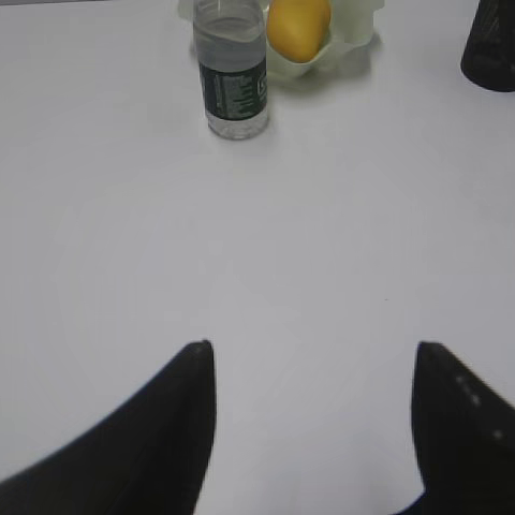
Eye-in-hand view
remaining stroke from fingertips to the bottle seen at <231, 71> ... 35.6 cm
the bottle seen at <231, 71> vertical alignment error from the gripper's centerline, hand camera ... 4.5 cm up
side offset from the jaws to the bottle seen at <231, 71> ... 6.3 cm to the left
